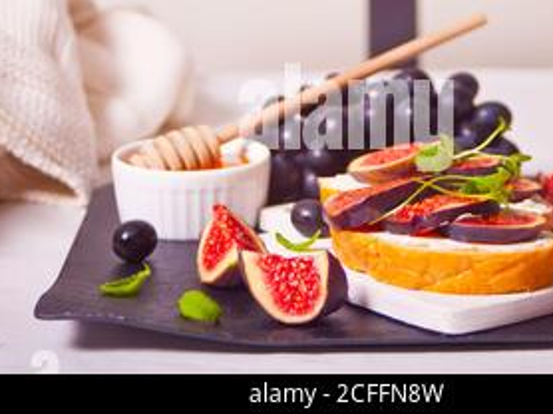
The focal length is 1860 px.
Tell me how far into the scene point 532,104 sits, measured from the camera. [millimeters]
1245
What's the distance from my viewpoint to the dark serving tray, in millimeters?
780
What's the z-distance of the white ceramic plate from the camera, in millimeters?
772
